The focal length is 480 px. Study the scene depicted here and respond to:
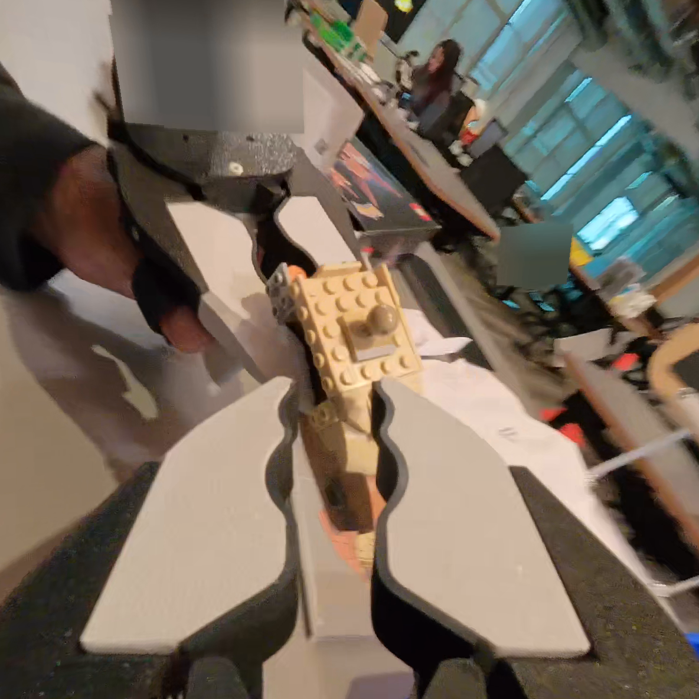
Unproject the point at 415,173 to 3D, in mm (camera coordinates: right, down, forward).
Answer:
(349, -926, 2788)

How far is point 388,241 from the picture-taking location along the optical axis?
0.549 metres

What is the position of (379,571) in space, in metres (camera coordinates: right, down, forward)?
(0.004, 0.034, 0.069)

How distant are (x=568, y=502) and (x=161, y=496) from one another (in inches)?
17.70

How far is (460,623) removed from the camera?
61mm

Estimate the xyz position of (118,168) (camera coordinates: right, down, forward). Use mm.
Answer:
(-86, -65, 186)

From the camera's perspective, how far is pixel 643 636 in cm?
6.1

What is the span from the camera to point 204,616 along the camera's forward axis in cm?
6.0

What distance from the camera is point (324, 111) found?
451 millimetres

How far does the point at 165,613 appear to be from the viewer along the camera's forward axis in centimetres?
6.1

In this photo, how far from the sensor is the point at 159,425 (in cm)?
25.2

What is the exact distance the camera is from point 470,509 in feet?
0.268

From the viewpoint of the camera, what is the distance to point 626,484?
1.704m
